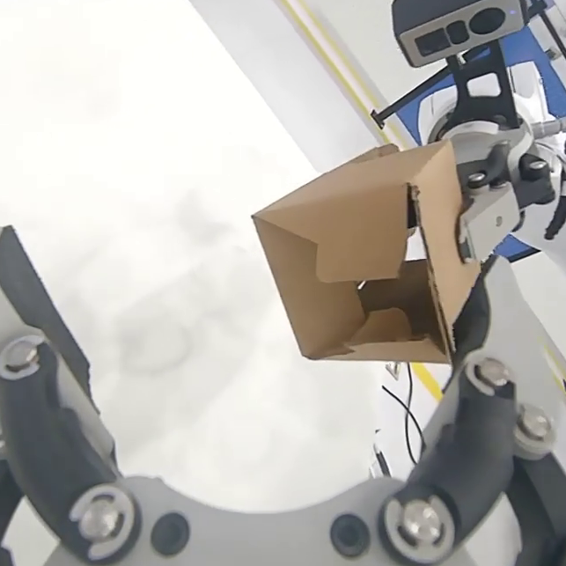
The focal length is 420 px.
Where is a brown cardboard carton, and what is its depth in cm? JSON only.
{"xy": [335, 241], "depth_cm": 17.4}
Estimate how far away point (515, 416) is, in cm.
7.8
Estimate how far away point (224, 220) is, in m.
0.46
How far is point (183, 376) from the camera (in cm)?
34.0
